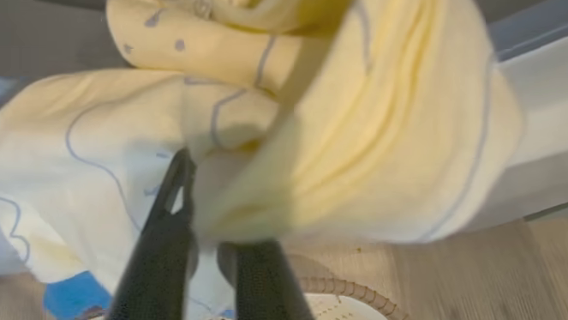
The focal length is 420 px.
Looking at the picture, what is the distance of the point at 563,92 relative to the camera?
18.7 cm

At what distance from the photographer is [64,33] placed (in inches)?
6.57

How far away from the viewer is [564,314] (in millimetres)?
549

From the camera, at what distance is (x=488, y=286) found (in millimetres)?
541

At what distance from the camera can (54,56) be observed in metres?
0.16

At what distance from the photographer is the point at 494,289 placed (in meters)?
0.54

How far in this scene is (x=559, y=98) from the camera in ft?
0.63

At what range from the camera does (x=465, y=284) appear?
53.6cm
